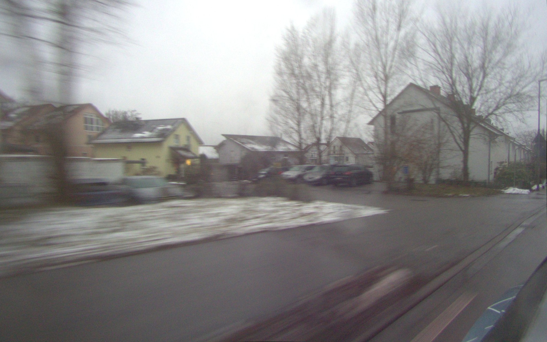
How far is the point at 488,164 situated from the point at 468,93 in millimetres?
10839

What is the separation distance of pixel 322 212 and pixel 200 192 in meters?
6.52

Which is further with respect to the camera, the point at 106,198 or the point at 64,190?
the point at 106,198

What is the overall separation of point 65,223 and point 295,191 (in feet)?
25.2

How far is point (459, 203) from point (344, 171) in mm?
9691

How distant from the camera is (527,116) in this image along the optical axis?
19092 millimetres

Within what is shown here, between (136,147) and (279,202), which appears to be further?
(136,147)

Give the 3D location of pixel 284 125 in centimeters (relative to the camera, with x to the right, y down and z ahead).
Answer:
(153, -433, 3014)

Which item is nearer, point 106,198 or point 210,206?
point 210,206

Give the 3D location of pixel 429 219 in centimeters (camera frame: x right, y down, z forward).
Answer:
(444, 139, 786)

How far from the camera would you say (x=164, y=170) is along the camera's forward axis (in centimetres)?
3513

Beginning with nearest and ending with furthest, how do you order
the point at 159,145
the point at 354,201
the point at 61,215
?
1. the point at 61,215
2. the point at 354,201
3. the point at 159,145

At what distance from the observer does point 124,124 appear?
4021 cm

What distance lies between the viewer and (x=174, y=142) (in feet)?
122

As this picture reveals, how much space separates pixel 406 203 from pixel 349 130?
16.4 meters

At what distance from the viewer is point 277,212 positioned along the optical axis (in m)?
8.40

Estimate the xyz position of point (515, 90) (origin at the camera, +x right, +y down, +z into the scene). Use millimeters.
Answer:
(16957, -5141, 19548)

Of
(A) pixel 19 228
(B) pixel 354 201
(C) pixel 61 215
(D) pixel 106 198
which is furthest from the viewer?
(B) pixel 354 201

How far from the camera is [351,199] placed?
13469 millimetres

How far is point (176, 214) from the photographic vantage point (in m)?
6.73

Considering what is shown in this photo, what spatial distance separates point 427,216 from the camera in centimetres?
868

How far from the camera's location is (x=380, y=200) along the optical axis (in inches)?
502

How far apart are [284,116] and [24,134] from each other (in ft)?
82.5
